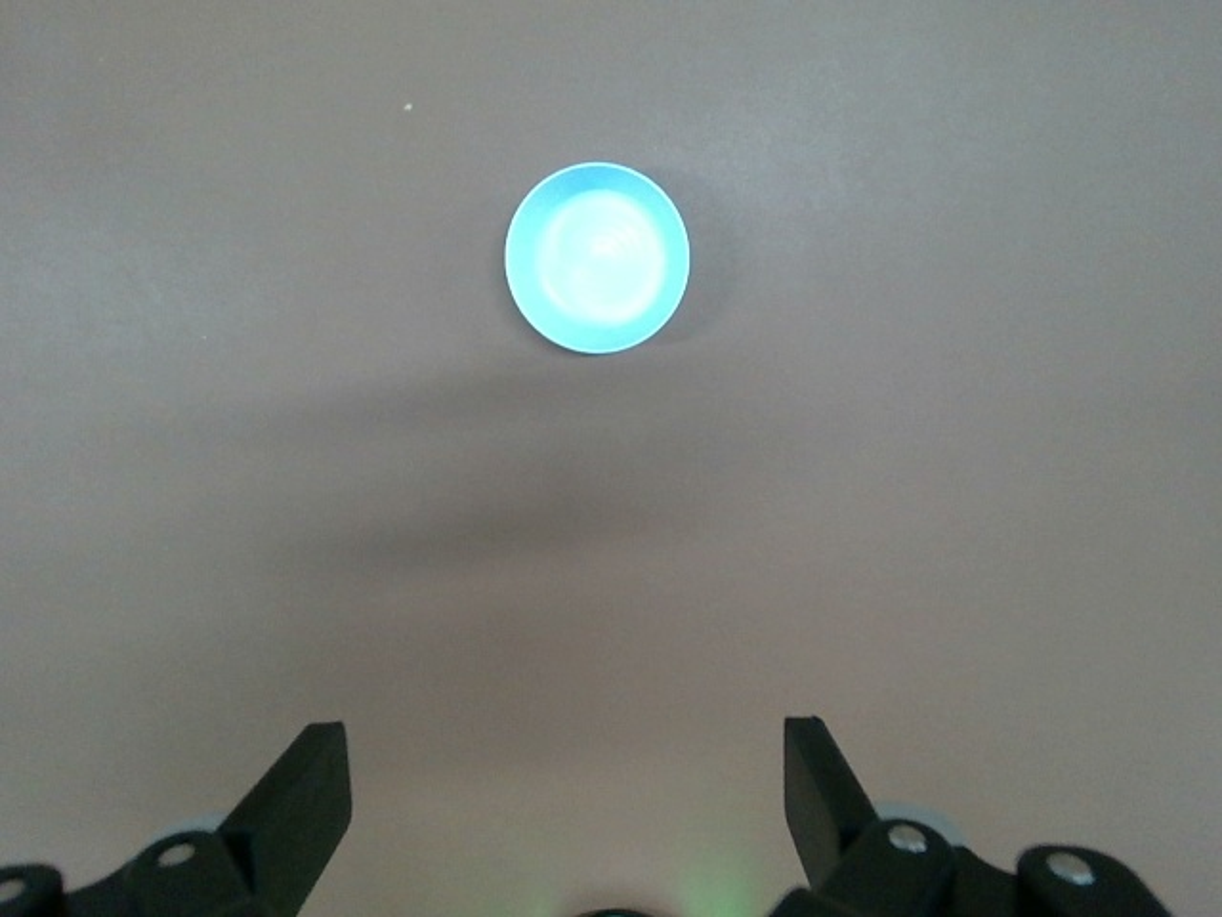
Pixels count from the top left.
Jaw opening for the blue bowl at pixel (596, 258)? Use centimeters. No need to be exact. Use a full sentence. For the blue bowl at pixel (596, 258), the width is 12 cm.
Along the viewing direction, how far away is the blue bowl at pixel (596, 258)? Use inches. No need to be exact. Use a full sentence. Seen from the camera, the blue bowl at pixel (596, 258) lies at a depth of 20 in.
